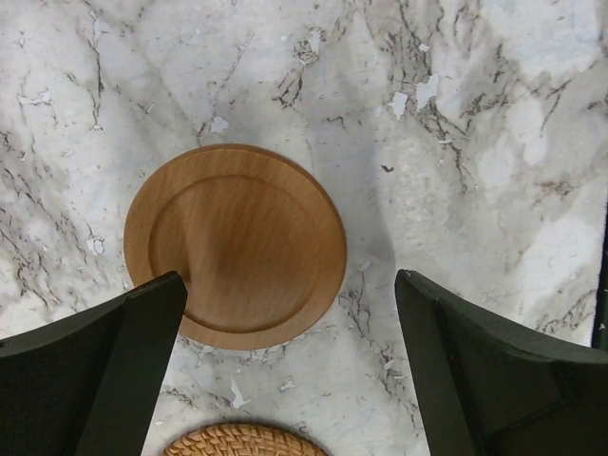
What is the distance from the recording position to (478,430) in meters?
0.081

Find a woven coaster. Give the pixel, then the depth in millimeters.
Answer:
(242, 442), 189 millimeters

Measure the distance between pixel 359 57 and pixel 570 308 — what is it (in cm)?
14.8

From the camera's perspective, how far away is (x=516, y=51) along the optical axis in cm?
13.3

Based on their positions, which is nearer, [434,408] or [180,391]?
[434,408]

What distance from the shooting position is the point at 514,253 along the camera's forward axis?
16.1 centimetres

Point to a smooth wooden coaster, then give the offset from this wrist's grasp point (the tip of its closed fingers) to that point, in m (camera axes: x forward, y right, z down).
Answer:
(235,245), offset (0.001, -0.022, -0.013)

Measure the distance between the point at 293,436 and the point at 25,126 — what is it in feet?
0.599

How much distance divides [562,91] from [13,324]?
0.250 metres

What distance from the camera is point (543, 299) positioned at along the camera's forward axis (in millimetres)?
170

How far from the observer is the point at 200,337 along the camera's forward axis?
16.5 cm

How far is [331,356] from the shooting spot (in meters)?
0.178

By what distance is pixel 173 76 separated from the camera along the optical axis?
133 mm

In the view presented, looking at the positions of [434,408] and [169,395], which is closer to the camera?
[434,408]

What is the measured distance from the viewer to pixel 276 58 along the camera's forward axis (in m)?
0.132

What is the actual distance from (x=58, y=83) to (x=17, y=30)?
0.063ft

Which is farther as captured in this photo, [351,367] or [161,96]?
[351,367]

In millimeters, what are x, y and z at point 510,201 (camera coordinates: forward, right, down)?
(153, 84, -13)

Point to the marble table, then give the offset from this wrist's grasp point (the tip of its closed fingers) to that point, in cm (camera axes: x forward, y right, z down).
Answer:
[494,142], offset (-0.5, 8.0, -5.4)

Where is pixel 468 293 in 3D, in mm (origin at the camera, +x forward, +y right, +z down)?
(167, 73, 27)
